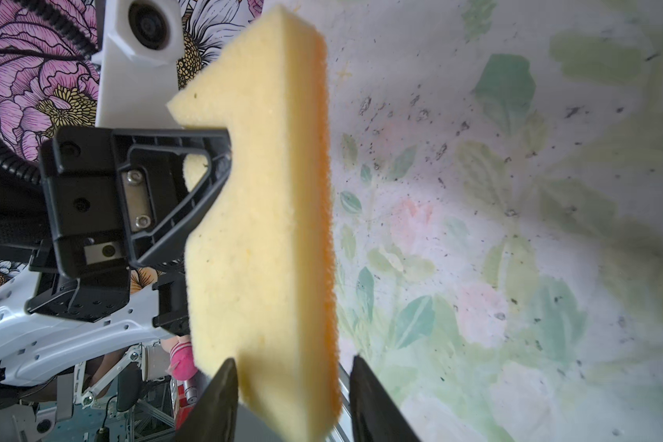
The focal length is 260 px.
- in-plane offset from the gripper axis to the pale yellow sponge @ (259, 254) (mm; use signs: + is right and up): (-10, 40)
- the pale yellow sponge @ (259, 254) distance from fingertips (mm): 43
